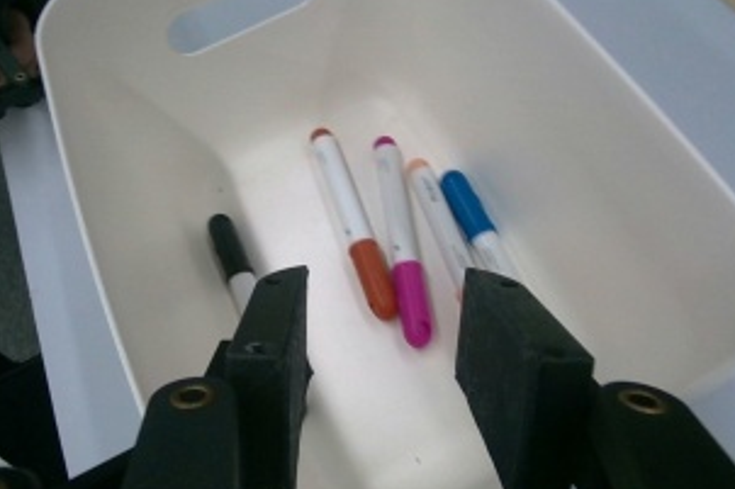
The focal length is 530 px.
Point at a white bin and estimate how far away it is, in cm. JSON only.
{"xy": [449, 64], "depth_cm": 28.3}
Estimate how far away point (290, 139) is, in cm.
34.7
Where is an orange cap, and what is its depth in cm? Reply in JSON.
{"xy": [366, 256], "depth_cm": 29.4}
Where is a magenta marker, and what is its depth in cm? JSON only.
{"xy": [407, 268], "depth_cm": 28.7}
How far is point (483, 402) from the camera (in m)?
0.088
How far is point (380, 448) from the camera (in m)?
0.271
